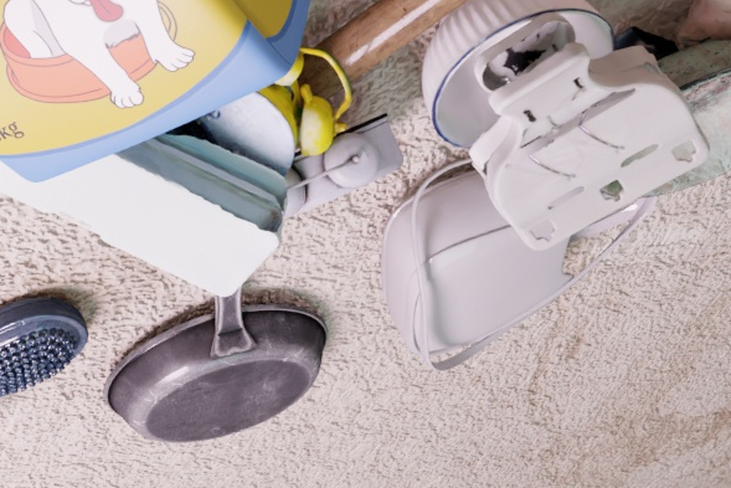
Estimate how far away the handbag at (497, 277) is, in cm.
84.8
